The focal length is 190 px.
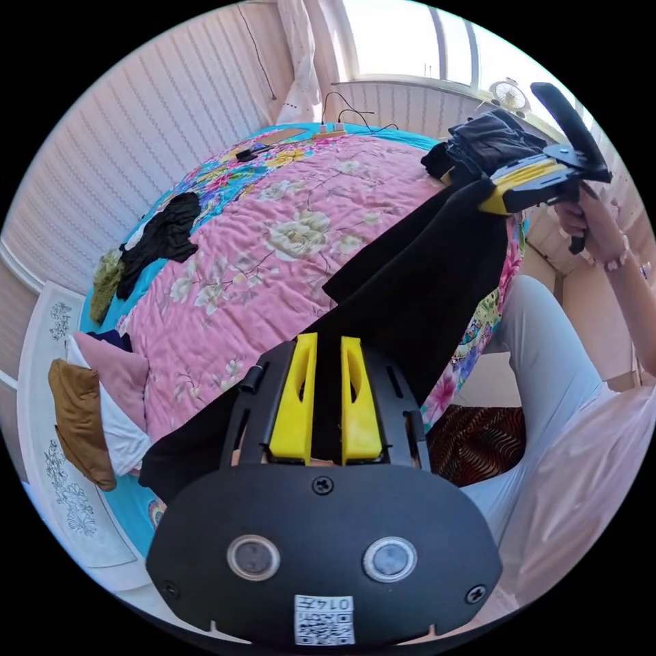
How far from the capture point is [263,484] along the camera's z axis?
1.78 inches

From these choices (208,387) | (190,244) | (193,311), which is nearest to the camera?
(208,387)

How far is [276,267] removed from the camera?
1.483 ft

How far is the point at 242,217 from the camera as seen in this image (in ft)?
1.746

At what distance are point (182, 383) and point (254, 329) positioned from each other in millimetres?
233

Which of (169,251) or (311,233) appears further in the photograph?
(169,251)

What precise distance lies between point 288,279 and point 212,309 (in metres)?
0.211

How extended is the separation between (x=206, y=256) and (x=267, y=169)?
547 mm

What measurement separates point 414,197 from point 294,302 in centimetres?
47.0

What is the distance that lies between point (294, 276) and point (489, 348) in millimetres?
585

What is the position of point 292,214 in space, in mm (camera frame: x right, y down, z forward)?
(-112, -359, 504)

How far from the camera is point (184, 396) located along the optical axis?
35.8 centimetres

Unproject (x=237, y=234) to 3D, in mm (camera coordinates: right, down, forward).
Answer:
(-286, -309, 506)

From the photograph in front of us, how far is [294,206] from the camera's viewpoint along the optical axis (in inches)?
20.20

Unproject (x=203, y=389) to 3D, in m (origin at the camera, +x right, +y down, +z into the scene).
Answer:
(-0.275, 0.119, 0.357)

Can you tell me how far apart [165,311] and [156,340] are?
95 millimetres

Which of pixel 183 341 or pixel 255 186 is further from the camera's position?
pixel 255 186

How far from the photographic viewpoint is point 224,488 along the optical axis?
43mm

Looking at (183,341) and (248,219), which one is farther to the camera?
(248,219)

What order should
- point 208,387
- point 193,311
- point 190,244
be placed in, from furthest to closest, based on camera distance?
1. point 190,244
2. point 193,311
3. point 208,387

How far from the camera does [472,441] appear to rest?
0.406m

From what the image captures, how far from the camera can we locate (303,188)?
53.5cm

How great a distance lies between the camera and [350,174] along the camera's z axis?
0.540 meters
